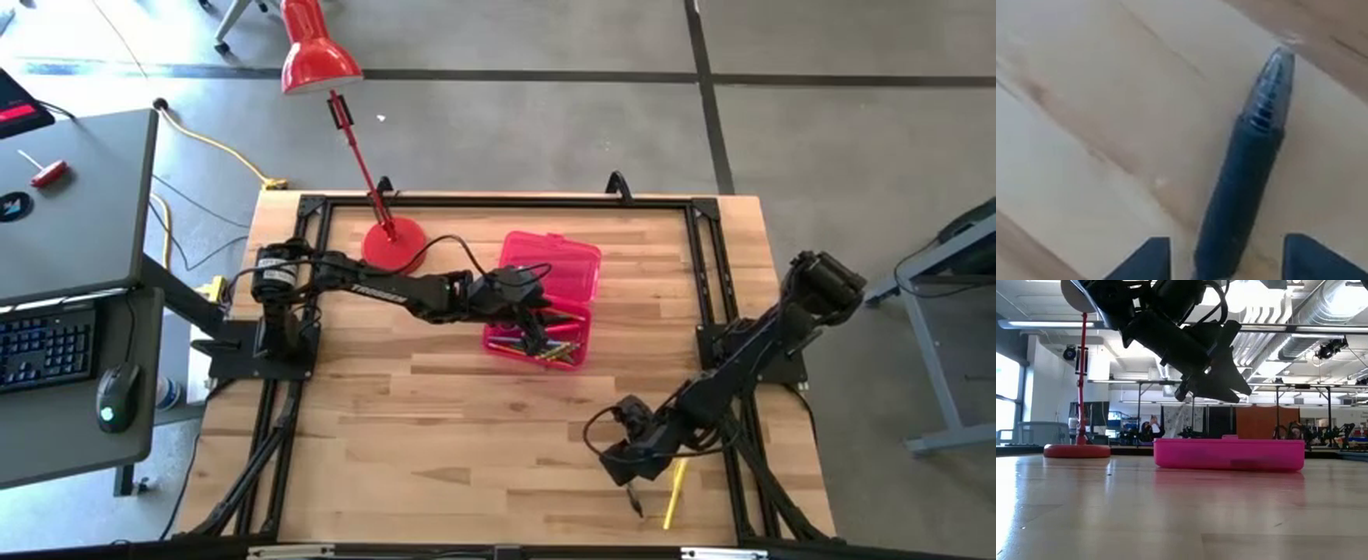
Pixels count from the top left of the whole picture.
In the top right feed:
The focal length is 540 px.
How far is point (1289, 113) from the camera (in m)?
0.115
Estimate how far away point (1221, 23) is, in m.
0.113
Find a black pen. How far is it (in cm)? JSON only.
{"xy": [1233, 204], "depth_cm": 12.3}
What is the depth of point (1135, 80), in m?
0.126
